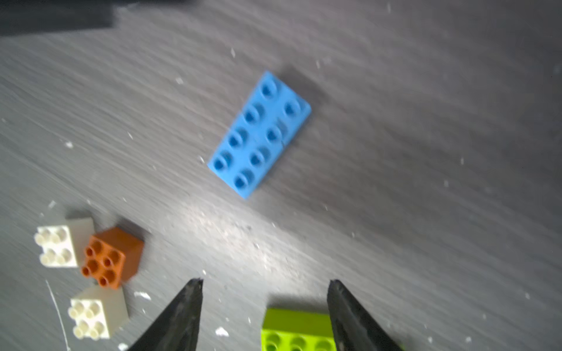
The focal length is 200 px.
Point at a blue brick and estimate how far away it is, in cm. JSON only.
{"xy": [270, 120], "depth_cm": 11.1}
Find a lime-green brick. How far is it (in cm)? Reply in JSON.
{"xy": [293, 330], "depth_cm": 12.8}
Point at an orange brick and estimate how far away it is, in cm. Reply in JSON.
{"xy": [114, 250], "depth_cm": 14.7}
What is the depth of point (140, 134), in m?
0.150
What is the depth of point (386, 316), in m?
0.132
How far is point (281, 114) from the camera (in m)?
0.109
